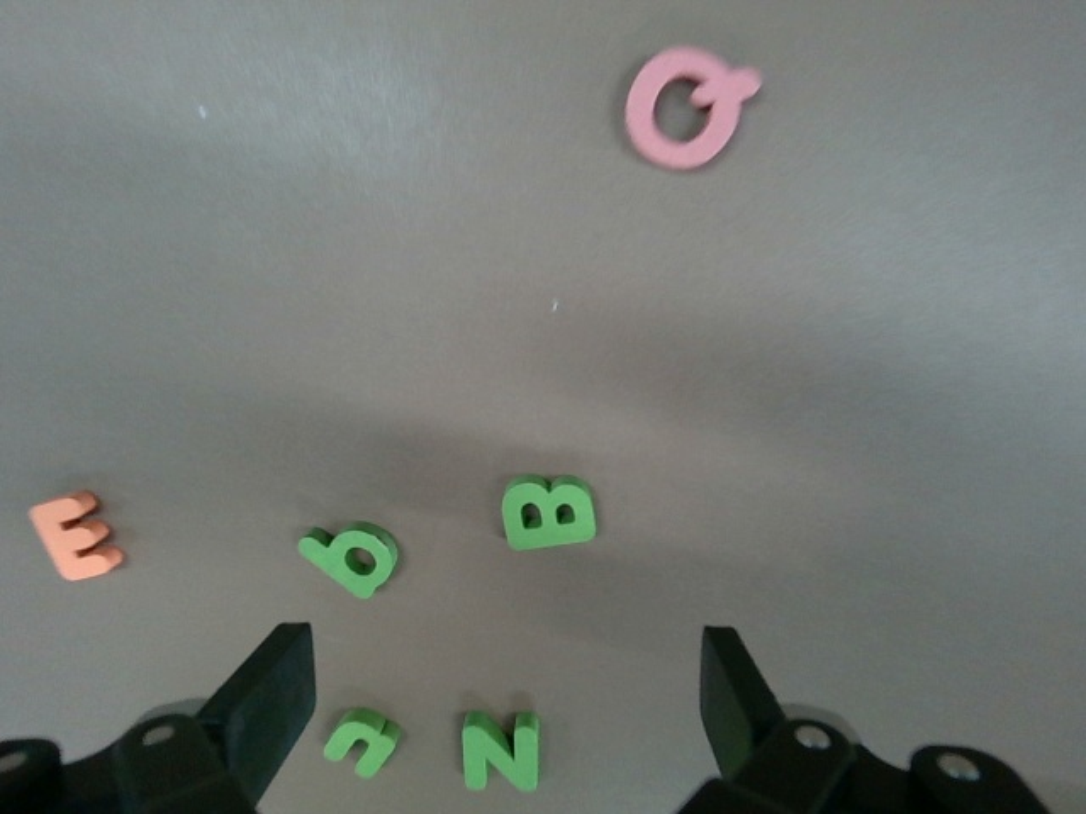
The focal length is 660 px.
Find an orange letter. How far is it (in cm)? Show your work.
Pixel: (70, 541)
Edge pixels: (57, 497), (95, 575)
Size in pixels = √((95 - 57)² + (575 - 497)²) = 87 px
True size ≈ 3.2 cm
Depth = focal length × true size / size in pixels = 660 × 3.2 / 87 = 24.3 cm
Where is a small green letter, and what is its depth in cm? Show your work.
Pixel: (484, 738)
Edge pixels: (464, 752), (538, 752)
Size in pixels = 538 - 464 = 74 px
True size ≈ 3.0 cm
Depth = focal length × true size / size in pixels = 660 × 3.0 / 74 = 26.8 cm
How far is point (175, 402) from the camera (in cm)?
23.2
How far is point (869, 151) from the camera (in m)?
0.20
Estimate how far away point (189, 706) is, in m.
0.26
